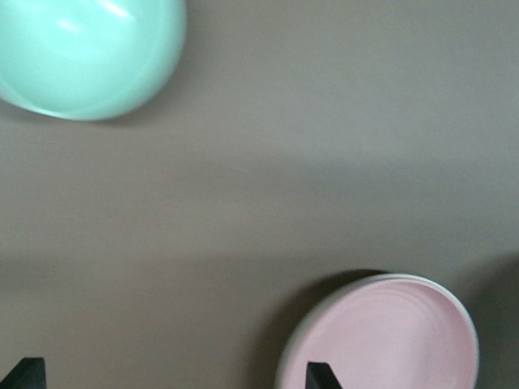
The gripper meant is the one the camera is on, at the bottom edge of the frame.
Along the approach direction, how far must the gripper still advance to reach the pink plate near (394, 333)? 225mm
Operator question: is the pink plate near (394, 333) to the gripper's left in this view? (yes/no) no
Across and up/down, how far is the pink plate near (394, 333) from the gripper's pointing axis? right: 181mm; down: 61mm
